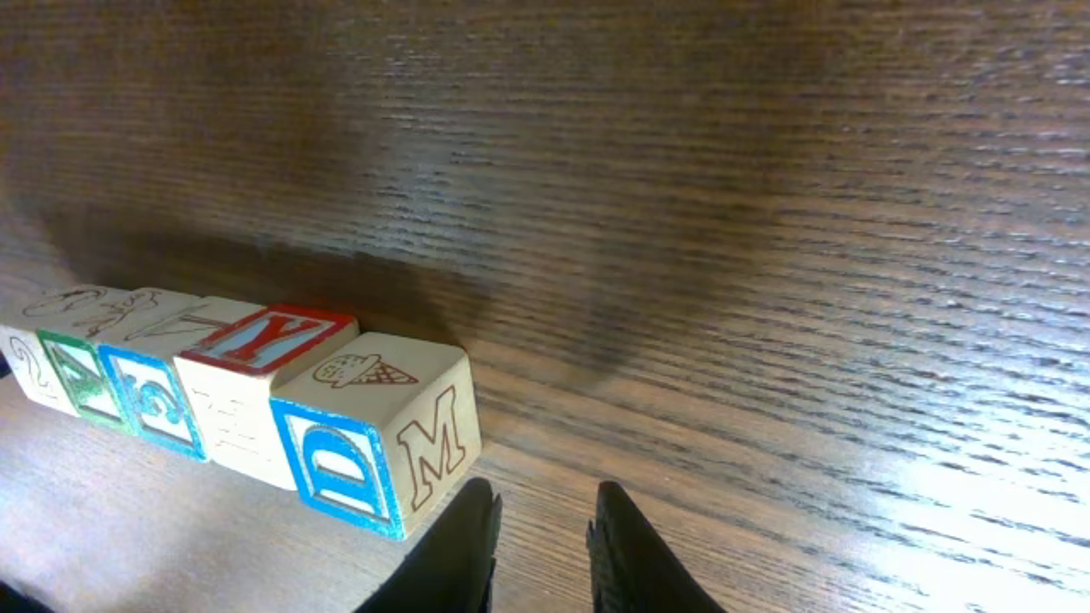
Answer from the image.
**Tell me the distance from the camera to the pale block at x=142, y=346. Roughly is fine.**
It's about 131mm away.

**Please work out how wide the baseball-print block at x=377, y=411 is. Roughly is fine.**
About 40mm, judging by the image.

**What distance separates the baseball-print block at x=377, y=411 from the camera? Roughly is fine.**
Looks like 104mm.

